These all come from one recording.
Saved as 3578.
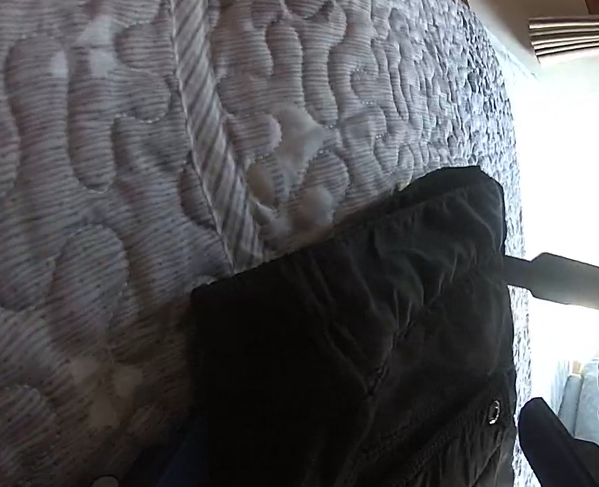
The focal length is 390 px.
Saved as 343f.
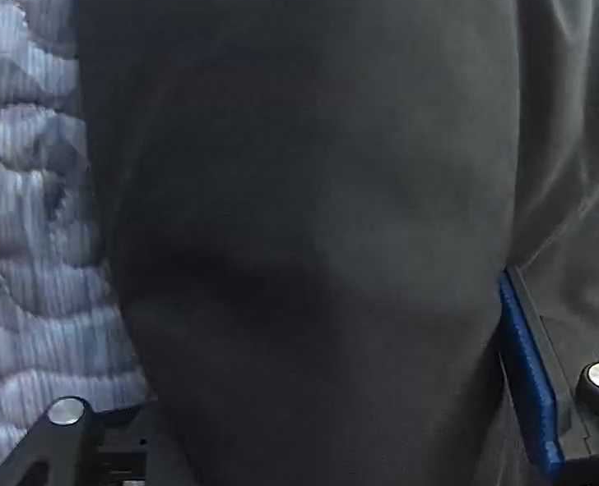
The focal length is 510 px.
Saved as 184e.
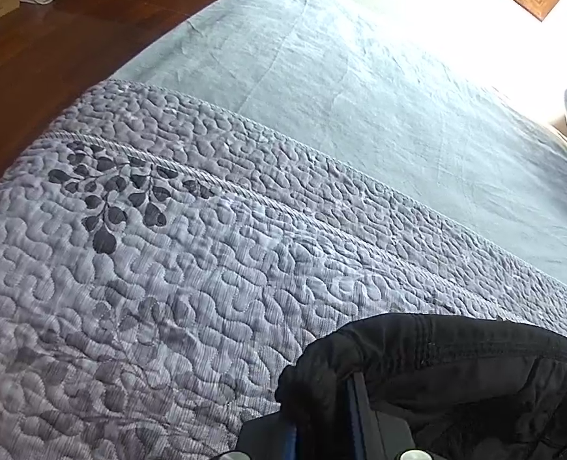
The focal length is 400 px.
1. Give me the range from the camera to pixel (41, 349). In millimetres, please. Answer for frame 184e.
261 mm.
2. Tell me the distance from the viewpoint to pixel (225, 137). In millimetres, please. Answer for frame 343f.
77 mm.
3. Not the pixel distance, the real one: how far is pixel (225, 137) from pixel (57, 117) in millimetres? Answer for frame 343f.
64 mm.
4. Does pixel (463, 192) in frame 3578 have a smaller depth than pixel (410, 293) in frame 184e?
Yes.
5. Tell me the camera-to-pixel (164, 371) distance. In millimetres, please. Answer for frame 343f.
83 mm.
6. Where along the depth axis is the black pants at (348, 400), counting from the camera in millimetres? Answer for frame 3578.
82 mm.
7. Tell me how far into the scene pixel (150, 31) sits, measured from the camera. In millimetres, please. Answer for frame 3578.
99 mm.
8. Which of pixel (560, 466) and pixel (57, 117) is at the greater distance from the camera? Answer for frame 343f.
Pixel (57, 117).
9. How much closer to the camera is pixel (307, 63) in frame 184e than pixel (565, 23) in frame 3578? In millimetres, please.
524 mm.
